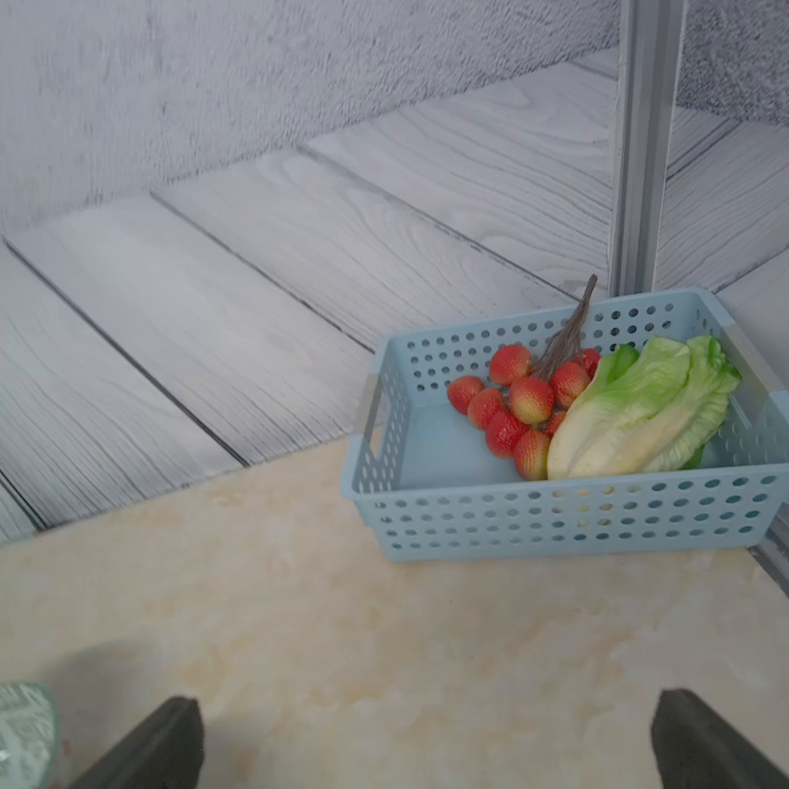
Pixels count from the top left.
Question: How far do the arm's fingertips sit from the light blue basket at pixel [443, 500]? Answer in cm.
Answer: Around 20.9 centimetres to the light blue basket.

